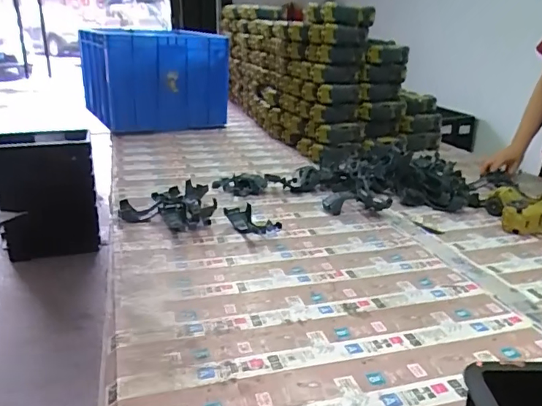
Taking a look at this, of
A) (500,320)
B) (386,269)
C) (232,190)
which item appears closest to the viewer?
(500,320)

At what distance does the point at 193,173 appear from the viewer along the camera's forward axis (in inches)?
53.56

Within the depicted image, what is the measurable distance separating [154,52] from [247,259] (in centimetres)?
151.3

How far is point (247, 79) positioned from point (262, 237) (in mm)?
1440

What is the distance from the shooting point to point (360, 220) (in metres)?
1.05

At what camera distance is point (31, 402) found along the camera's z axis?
4.871ft

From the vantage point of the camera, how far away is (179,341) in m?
0.62

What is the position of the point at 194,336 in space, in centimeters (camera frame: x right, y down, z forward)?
(-10.2, 17.8, 62.7)

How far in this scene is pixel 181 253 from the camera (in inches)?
34.70

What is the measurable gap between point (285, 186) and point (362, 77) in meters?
0.57

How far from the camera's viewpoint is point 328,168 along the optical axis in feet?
4.27

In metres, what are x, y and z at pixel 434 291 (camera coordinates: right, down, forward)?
(0.260, 0.141, 0.750)

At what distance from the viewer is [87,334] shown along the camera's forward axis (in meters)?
1.83

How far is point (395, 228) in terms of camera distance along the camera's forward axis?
1014 millimetres

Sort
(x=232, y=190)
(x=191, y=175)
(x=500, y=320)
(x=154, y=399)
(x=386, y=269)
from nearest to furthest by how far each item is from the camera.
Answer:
(x=154, y=399) < (x=500, y=320) < (x=386, y=269) < (x=232, y=190) < (x=191, y=175)

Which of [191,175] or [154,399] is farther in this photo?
[191,175]

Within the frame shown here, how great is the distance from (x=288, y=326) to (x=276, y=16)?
1914mm

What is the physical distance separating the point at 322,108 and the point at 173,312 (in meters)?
0.99

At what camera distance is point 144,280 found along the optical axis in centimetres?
77.1

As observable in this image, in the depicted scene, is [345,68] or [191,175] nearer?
[191,175]

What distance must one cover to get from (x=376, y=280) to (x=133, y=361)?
1.352 feet

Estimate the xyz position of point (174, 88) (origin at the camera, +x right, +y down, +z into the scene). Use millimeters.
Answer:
(-401, -477, 1966)

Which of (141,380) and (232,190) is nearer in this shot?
(141,380)
